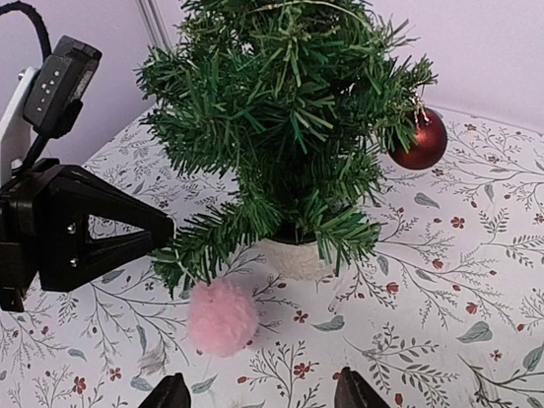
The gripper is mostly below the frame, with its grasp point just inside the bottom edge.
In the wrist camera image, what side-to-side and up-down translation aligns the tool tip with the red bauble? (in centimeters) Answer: 11.6 to the right, then 3.7 up
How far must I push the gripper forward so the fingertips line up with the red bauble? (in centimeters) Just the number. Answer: 14.7
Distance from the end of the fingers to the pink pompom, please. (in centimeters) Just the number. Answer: 14.7
